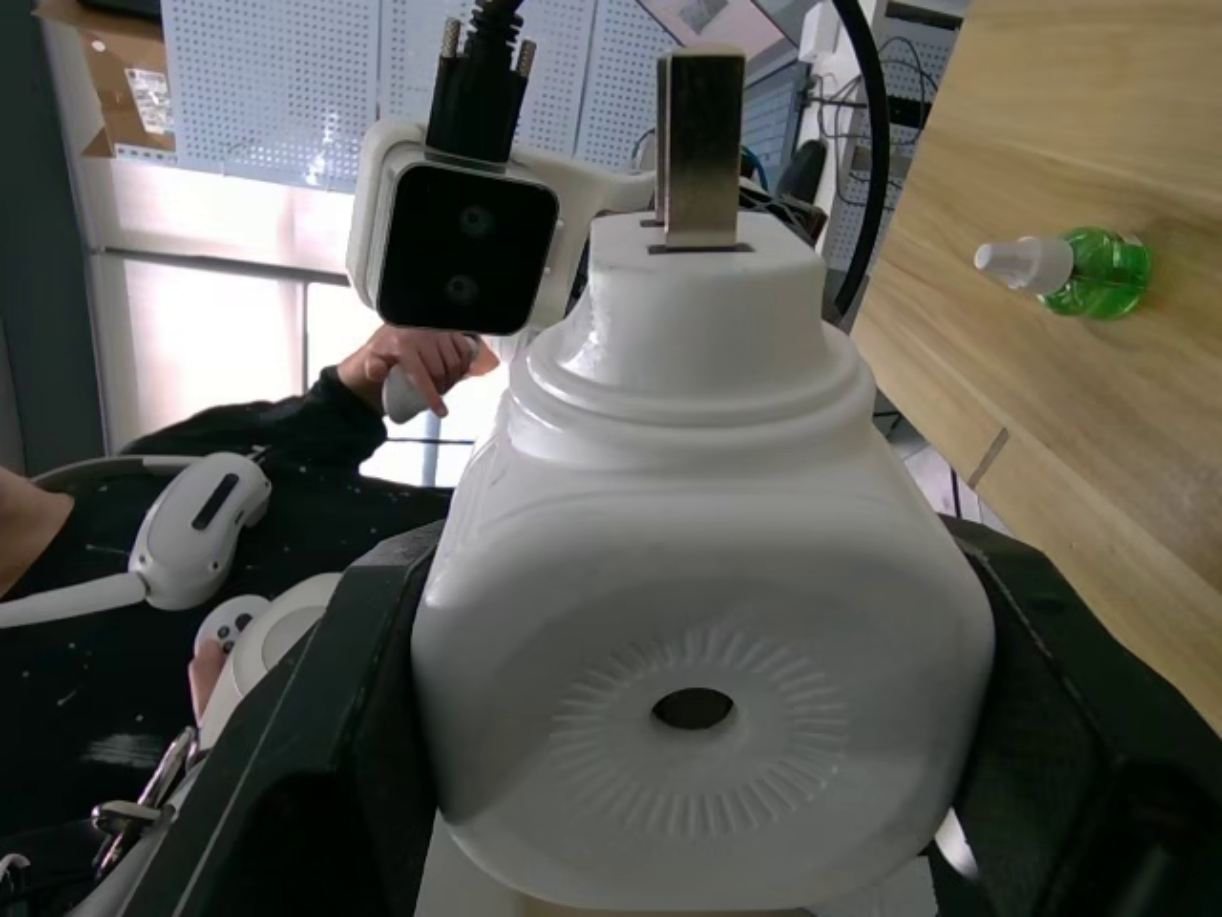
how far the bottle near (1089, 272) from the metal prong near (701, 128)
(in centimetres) 39.7 cm
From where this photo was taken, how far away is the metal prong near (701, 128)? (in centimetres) 7.1 cm
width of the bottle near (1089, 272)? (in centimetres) 4.2 cm
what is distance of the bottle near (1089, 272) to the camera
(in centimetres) 38.2 cm
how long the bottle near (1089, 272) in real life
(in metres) 0.084 m
